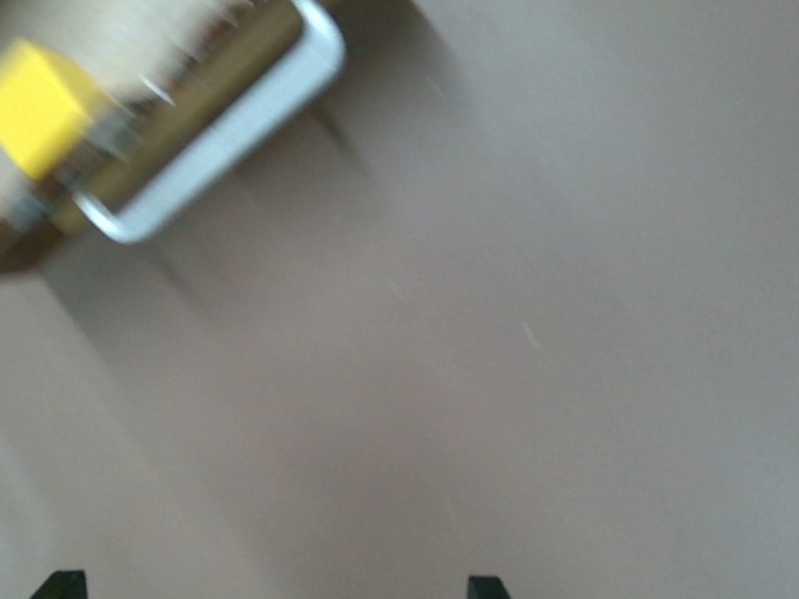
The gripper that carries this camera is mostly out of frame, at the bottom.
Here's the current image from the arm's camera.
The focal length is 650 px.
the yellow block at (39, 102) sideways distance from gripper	Left by 14 centimeters.
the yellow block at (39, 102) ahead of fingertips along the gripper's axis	20 centimeters.
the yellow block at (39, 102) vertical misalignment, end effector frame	Up by 17 centimeters.
